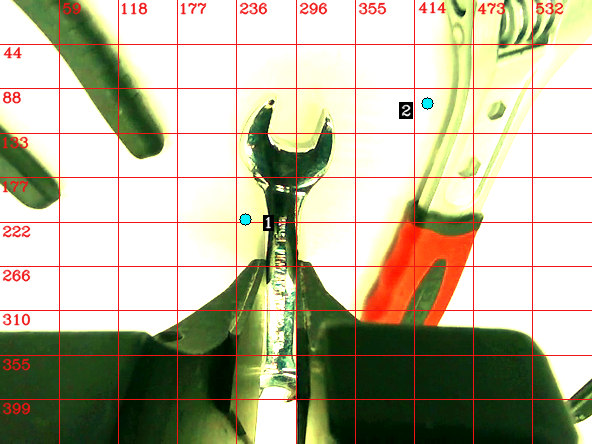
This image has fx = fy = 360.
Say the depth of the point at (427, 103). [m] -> 0.122 m
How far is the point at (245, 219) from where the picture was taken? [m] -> 0.138 m
